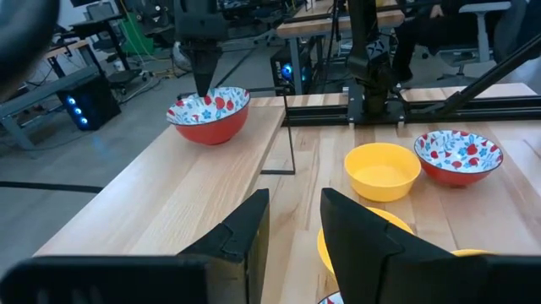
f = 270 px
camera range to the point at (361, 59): 557 mm
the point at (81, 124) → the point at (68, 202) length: 1346 mm
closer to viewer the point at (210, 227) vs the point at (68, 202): the point at (210, 227)
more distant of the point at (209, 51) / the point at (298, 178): the point at (298, 178)
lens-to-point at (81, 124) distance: 2991 mm
